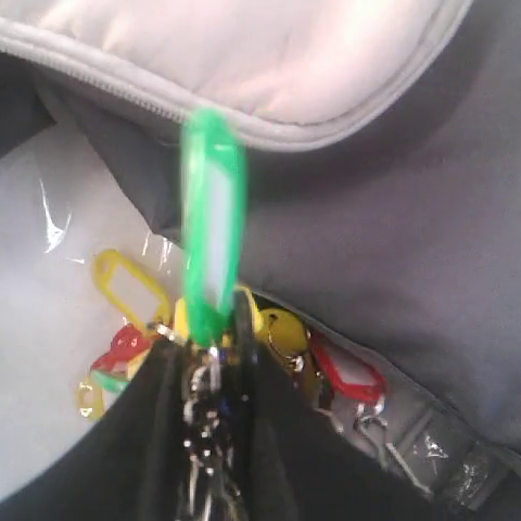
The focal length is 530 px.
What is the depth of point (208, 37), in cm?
14.5
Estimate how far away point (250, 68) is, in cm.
14.9
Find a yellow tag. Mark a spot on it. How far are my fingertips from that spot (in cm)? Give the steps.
Where the fingertips would meet: at (211, 387), depth ~ 12.0 cm
Yellow tag: at (129, 288), depth ~ 23.3 cm
Forward = object depth - fingertip depth = 23.3 - 12.0 = 11.3 cm
Right of the fingertips ~ -3.4 cm
Down from the fingertips ~ -1.1 cm
Distance = sqrt(forward**2 + right**2 + down**2) = sqrt(11.3**2 + (-3.4)**2 + (-1.1)**2) = 11.9 cm
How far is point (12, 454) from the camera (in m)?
0.224
